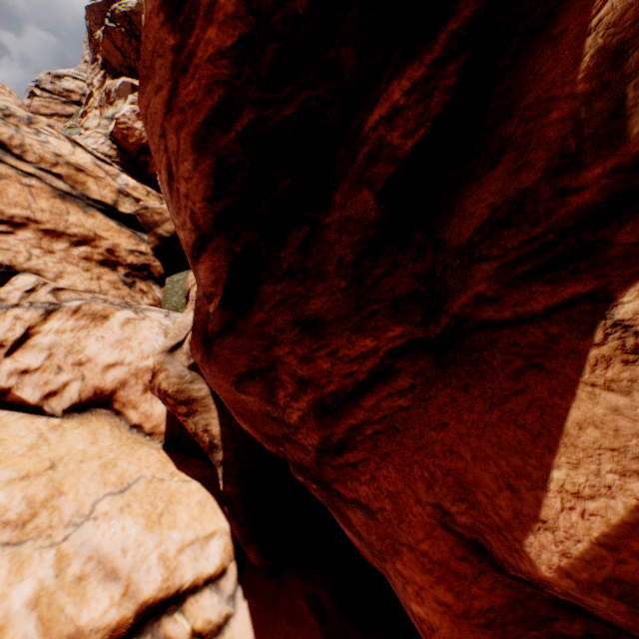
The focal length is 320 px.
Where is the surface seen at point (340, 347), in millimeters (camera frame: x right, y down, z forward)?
(247, 327, 3670)

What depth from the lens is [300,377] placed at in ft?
13.2

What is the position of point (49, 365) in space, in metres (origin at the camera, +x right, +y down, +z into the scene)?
(-9.09, 1.56, 10.76)

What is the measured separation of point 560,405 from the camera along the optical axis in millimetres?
2049

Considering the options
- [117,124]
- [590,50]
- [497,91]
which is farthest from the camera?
[117,124]

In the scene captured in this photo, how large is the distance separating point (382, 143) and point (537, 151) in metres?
1.28

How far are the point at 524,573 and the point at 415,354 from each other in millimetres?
1741

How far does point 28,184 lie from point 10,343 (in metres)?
8.87

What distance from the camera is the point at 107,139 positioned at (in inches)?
1183

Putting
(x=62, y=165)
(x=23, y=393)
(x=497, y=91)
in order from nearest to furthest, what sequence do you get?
(x=497, y=91)
(x=23, y=393)
(x=62, y=165)

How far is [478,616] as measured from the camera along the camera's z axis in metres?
2.62

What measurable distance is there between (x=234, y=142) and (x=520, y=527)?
164 inches

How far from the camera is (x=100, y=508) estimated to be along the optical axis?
7.47m

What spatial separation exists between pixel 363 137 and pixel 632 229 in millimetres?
2152

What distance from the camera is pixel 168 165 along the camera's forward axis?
3859mm

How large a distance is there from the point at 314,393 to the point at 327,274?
1.51m

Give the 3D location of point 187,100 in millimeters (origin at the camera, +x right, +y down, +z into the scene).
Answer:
(-1328, -2200, 3207)

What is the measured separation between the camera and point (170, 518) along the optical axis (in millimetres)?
7461

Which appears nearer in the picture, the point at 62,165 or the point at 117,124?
the point at 62,165

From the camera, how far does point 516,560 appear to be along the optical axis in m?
2.21

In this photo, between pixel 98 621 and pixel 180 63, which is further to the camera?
pixel 98 621

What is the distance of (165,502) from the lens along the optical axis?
7.77 m

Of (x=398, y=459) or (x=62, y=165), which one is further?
(x=62, y=165)
